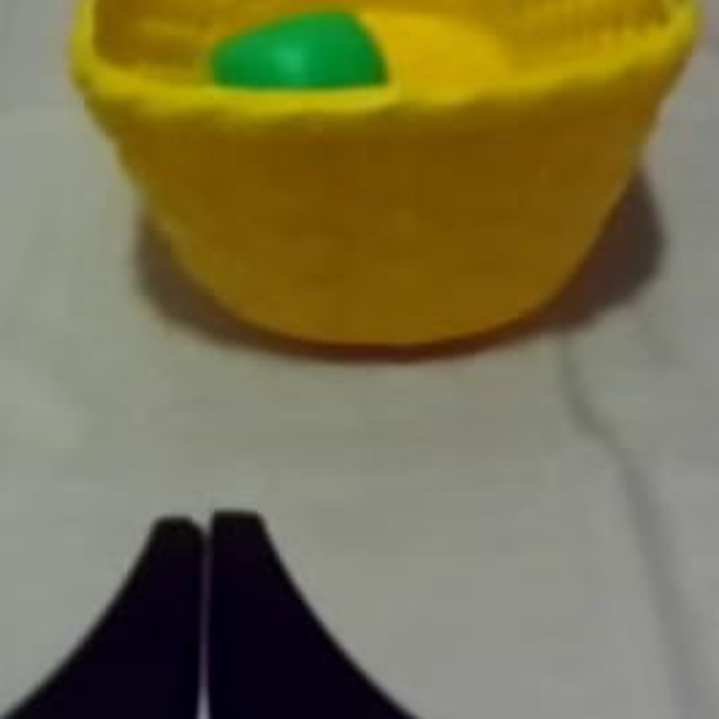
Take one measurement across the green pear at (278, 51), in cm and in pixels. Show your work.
Real size ≈ 6.1 cm
Endpoints: (209, 56), (379, 46)
Size in the image = sqrt((379 - 209)^2 + (56 - 46)^2) = 170 px
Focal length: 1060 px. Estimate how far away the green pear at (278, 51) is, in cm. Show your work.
Depth = focal length * real size / size in the image = 1060 * 6.1 / 170 = 38.0 cm
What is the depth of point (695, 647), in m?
0.252
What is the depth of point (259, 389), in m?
0.326
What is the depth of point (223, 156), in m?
0.264
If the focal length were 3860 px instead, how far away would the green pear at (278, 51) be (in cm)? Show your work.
Depth = focal length * real size / size in the image = 3860 * 6.1 / 170 = 138.5 cm
